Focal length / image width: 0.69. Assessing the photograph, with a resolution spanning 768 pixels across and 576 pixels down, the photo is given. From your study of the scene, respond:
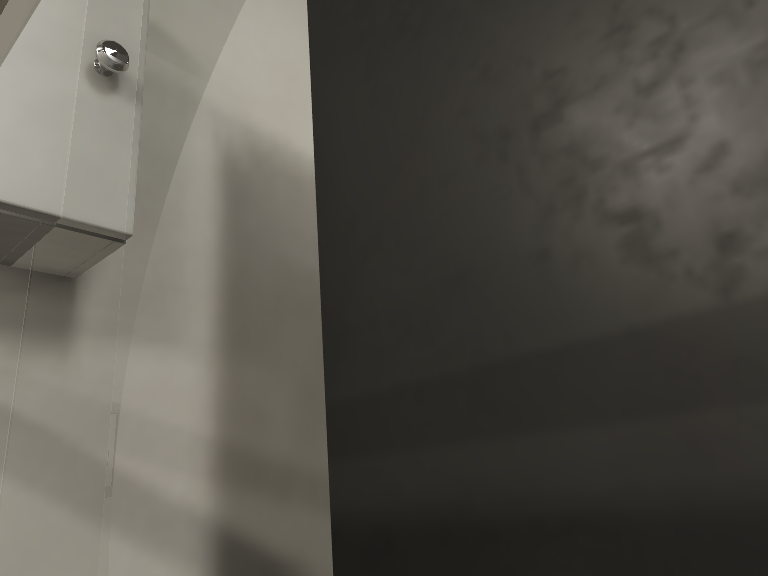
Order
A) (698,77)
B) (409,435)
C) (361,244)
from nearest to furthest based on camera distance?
(698,77) < (409,435) < (361,244)

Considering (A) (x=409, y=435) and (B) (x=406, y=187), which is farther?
(B) (x=406, y=187)

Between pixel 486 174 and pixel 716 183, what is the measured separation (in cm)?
16.9

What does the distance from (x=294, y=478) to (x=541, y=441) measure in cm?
52.3

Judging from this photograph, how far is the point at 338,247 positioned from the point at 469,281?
178 mm

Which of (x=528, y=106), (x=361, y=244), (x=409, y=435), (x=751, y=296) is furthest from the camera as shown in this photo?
(x=361, y=244)

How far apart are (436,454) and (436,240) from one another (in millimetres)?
179

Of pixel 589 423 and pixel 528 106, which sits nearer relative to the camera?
pixel 589 423

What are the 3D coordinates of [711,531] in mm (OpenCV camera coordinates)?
(177, 132, 287)

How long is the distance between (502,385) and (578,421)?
6.2 cm

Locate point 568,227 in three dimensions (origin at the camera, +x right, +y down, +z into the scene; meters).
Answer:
(0.131, -0.043, 0.377)

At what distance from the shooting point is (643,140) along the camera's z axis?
13.77 inches

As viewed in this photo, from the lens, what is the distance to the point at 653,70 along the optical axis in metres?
0.35

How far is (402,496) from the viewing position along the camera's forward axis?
44.3cm

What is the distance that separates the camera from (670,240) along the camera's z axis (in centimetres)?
32.7

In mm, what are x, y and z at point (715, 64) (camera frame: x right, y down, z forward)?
(203, -137, 326)

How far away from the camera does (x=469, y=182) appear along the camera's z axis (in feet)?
1.47

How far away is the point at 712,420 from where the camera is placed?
0.970ft

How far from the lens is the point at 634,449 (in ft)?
1.06

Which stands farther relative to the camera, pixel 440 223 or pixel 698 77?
pixel 440 223

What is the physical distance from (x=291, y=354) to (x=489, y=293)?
505 mm

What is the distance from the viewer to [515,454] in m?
0.38

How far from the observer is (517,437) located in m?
0.38
